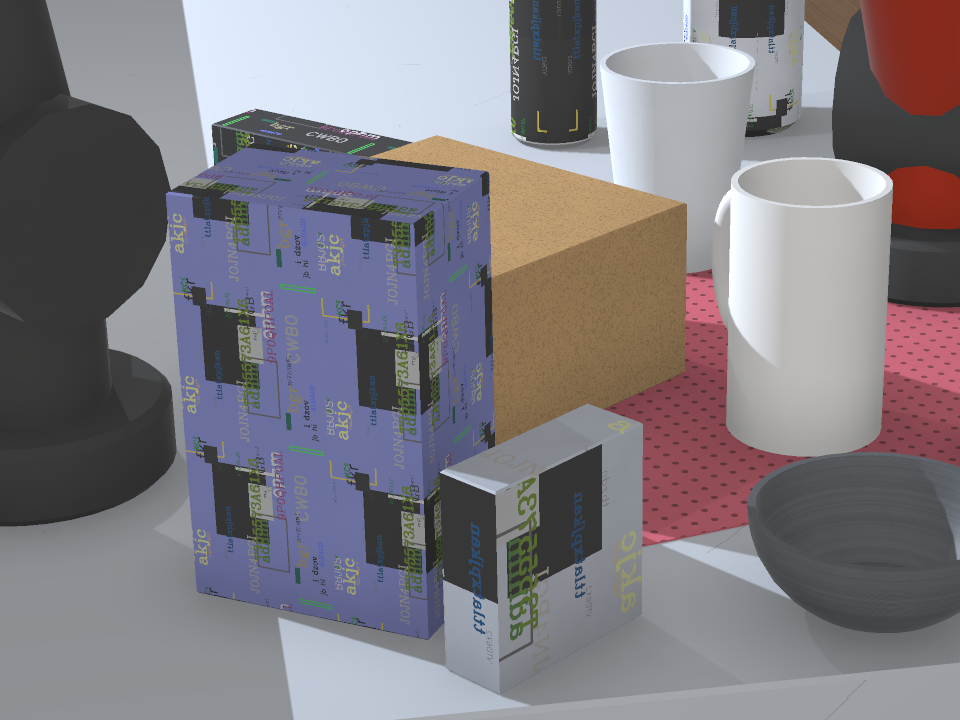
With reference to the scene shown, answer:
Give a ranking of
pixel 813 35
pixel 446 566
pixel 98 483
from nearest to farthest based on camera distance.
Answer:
1. pixel 446 566
2. pixel 98 483
3. pixel 813 35

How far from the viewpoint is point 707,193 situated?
3.958 ft

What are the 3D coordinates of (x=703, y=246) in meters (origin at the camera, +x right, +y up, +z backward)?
(0.117, 0.060, -1.221)

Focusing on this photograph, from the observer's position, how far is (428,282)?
82.9cm

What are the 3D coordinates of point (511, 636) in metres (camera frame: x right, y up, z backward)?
(0.011, -0.099, -0.833)

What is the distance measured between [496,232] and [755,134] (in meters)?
0.44

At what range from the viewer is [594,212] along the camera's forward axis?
3.479 feet

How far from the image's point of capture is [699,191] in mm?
1204

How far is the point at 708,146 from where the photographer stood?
3.914ft

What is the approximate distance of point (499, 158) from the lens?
113.7cm

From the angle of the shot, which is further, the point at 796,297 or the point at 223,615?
the point at 796,297

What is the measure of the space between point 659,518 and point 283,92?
0.68 meters

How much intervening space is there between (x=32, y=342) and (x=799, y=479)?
1.049 ft

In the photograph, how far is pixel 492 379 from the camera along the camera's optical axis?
2.939ft

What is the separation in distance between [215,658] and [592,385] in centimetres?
26.0

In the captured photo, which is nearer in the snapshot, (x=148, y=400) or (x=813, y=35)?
(x=148, y=400)

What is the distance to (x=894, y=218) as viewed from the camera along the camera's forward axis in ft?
3.89
